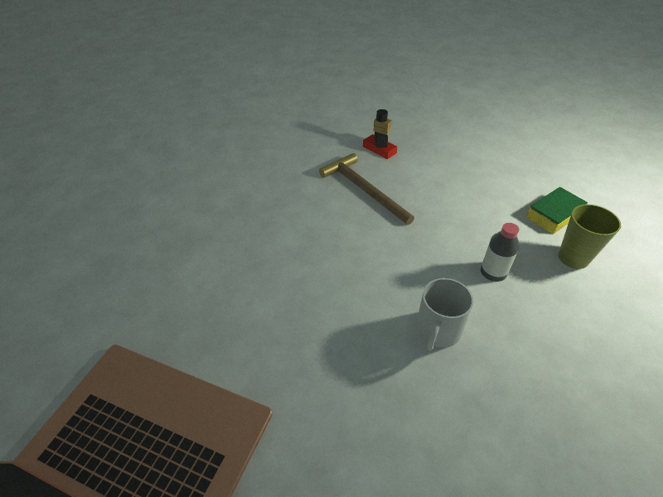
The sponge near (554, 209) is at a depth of 97.2 cm.
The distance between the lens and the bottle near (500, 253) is 82.5 cm.
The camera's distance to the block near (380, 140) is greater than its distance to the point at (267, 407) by 46.3 cm.
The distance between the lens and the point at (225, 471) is 63.5 cm.
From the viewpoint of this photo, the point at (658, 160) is 115.4 cm away.
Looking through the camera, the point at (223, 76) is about 155.0 cm away.
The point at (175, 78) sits 154.9 cm from the camera.
